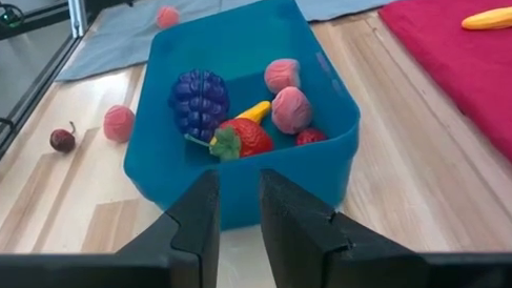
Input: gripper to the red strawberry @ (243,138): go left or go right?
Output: right
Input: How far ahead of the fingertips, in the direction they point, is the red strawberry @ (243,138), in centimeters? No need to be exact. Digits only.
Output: 11
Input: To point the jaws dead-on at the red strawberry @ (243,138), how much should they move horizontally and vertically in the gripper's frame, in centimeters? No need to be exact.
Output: 1 to the right / 3 down
